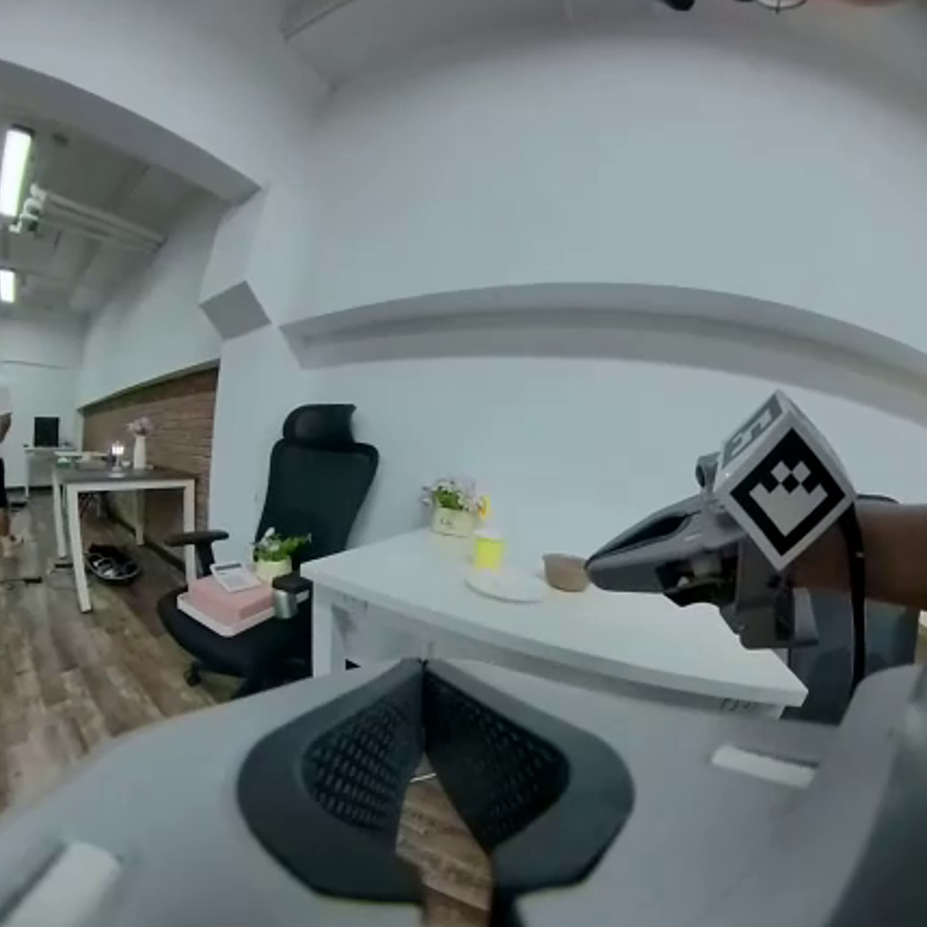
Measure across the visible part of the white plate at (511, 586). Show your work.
True size ~ 14.2 cm
Opposite edges: (467, 576), (545, 594)
Size in the image = sqrt((545 - 467)**2 + (594 - 576)**2) = 80 px
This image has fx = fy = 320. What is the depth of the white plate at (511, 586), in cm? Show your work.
Distance = focal length * true size / size in the image = 320 * 14.2 / 80 = 56.8 cm
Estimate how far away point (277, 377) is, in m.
1.270
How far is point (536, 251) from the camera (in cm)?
75.1
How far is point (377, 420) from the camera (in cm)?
119.4
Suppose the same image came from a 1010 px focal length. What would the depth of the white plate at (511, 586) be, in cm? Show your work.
Distance = focal length * true size / size in the image = 1010 * 14.2 / 80 = 179.3 cm
